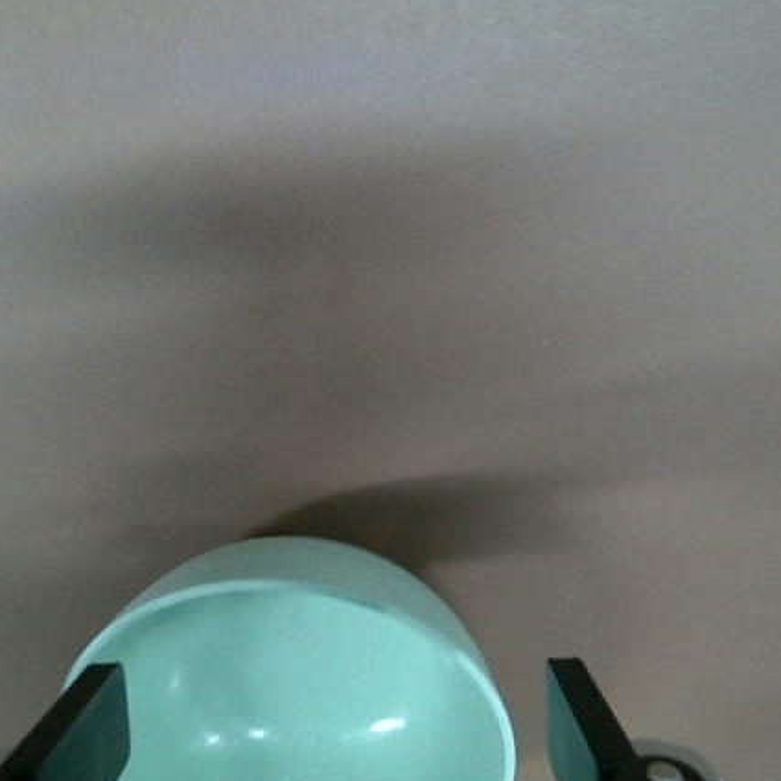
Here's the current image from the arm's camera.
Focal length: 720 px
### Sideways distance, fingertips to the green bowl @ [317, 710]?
1.3 cm left

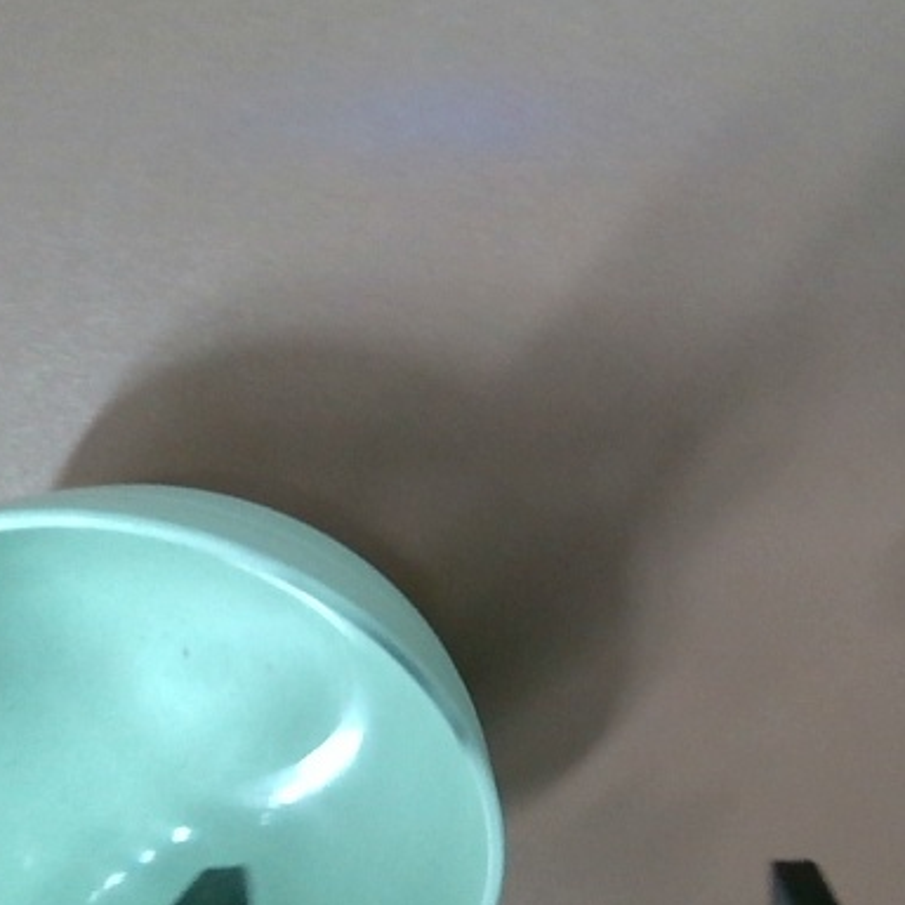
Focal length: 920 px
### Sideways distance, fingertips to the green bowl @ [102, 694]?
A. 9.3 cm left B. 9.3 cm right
A

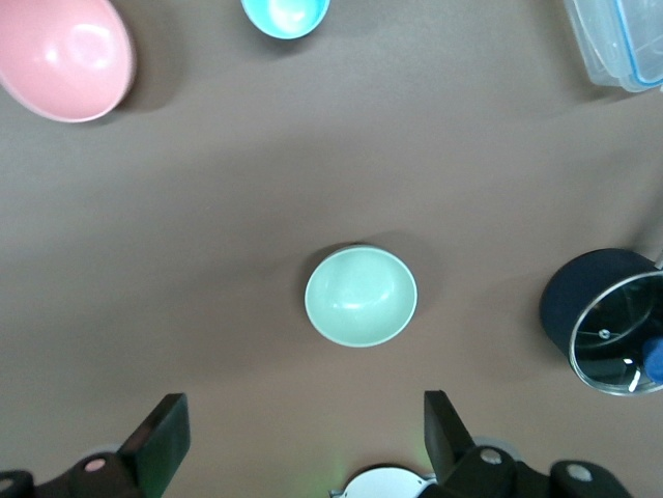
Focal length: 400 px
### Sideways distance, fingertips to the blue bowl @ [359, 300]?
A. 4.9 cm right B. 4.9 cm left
A

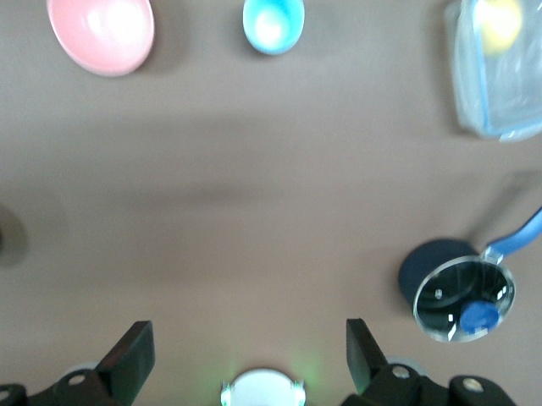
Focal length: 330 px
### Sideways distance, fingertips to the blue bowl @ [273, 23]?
1.5 cm right

